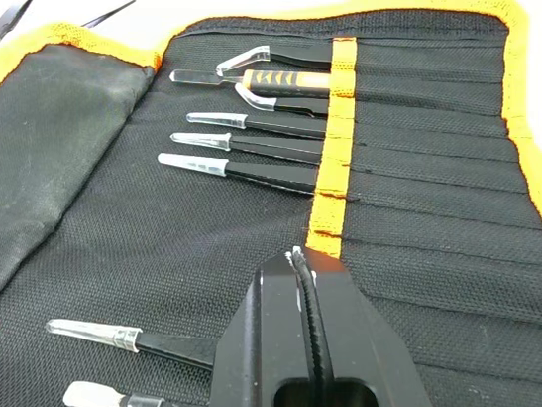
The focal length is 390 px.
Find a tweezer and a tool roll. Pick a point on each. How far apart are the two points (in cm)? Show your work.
Tweezer: pixel (306, 151), depth ≈ 13.8 cm
Tool roll: pixel (65, 218), depth ≈ 12.9 cm
Offset across the image ≈ 8.5 cm
Depth offset = 13.8 - 12.9 = 0.9 cm
Total distance = sqrt(offset across the image^2 + depth offset^2) = sqrt(8.5^2 + 0.9^2) = 8.5 cm
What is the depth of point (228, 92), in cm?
16.7
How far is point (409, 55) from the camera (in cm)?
16.4
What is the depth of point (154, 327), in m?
0.101
